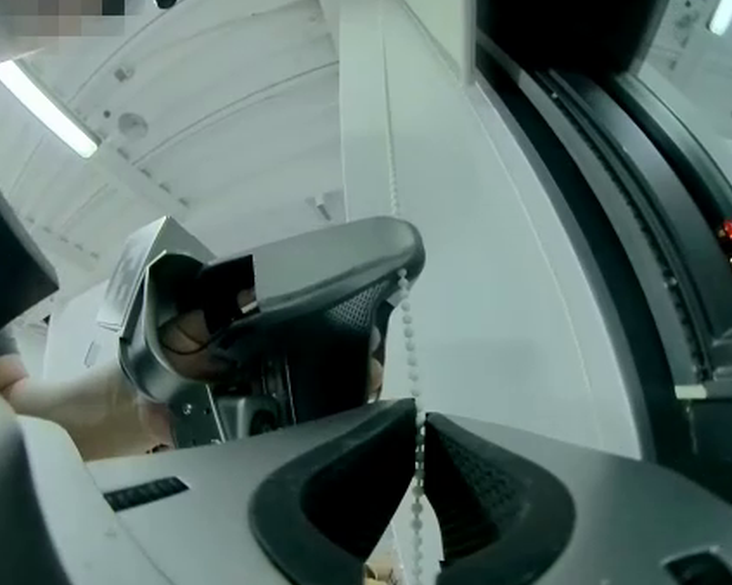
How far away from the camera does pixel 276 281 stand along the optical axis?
11.3 cm

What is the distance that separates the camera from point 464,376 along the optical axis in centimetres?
22.0

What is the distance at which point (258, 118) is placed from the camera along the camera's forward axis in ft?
4.760

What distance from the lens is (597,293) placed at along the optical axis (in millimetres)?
191

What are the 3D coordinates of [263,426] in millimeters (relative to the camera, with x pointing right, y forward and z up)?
(-52, 121, -65)

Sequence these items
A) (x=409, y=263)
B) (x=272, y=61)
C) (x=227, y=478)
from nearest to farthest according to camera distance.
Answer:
(x=227, y=478) → (x=409, y=263) → (x=272, y=61)

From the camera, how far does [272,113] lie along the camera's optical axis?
1.434m

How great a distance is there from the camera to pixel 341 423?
8.6 centimetres

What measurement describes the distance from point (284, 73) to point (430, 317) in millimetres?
1654

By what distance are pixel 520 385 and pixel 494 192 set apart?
0.213 meters

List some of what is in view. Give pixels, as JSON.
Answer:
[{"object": "bead chain", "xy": [409, 341]}]

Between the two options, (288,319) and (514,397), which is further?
(514,397)

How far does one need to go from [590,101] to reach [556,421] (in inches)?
13.77

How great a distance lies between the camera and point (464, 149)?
0.297 metres

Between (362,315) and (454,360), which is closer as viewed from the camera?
(362,315)

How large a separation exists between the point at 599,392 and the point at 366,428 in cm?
23.2

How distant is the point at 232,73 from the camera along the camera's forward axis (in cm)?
114.2

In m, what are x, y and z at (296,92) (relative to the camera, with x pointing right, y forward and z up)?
(-0.455, 1.320, 1.163)
